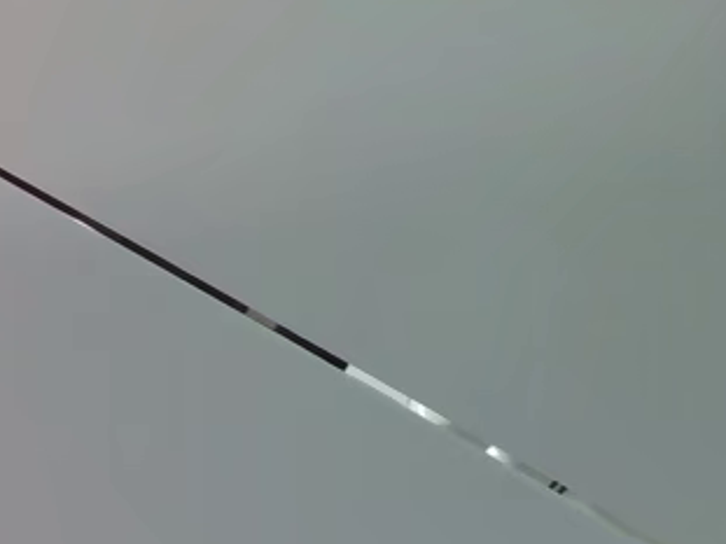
**Question:** How far away does point (421, 166) sit from the point where this was shot? Measure in centimeters. Round it. Leave out the unit.
**Answer:** 61

**Question:** Measure point (680, 211) to point (421, 166), straight line. Measure in centimeters. Round it. Leave out the unit.
**Answer:** 11

**Question:** Let me know whether point (428, 318) is farther from the camera than 20 centimetres.
**Answer:** Yes

**Question:** the camera and point (715, 496) more than 42 centimetres apart?
**Answer:** Yes

**Question:** Point (482, 426) — depth? Measure in centimeters. Round it. Leave out the unit.
**Answer:** 58

**Question:** Depth estimate for point (484, 447), please. Measure in centimeters. Round it. Leave out the unit.
**Answer:** 58

